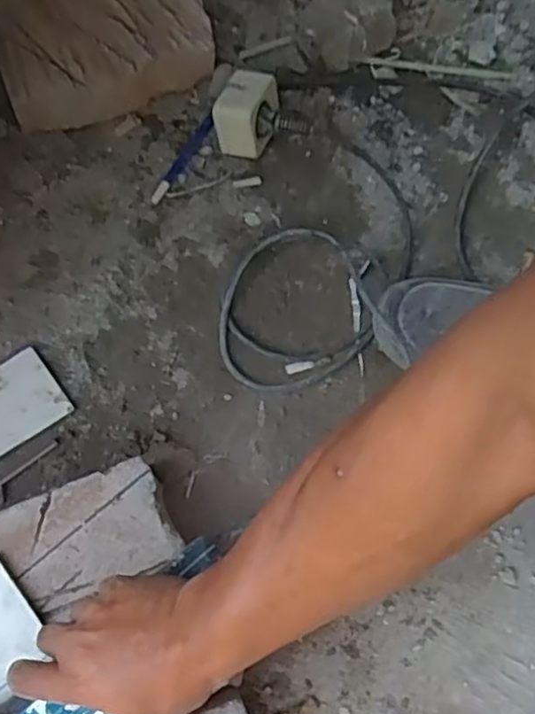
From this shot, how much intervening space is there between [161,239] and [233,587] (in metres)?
0.42

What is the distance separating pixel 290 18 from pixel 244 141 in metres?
0.18

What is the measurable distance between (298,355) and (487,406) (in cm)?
39.1

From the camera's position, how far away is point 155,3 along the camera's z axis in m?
0.70

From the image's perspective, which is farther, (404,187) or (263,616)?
(404,187)

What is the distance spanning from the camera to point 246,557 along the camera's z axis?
38.1 centimetres

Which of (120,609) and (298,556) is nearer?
(298,556)

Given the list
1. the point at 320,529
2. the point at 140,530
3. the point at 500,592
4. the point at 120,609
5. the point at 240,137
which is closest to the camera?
the point at 320,529

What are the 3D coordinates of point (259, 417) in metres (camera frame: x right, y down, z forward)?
(-0.007, 0.060, 0.658)

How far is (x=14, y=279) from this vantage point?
65.5 cm

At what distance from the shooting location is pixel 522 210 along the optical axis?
2.399ft

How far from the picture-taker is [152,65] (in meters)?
0.69

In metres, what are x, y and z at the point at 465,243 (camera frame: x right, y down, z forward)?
(0.201, -0.113, 0.719)

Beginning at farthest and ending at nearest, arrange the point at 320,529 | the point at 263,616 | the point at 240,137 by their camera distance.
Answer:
the point at 240,137 → the point at 263,616 → the point at 320,529

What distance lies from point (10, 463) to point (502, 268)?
1.686 ft

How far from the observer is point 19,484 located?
2.029 feet

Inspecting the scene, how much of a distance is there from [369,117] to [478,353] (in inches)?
21.53

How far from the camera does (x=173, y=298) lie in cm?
69.2

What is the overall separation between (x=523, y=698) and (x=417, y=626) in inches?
4.25

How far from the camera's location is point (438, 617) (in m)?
0.60

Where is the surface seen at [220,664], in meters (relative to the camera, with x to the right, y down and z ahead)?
(-0.027, 0.180, 0.388)

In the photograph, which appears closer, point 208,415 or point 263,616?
point 263,616

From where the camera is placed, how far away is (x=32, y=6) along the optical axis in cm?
67.6
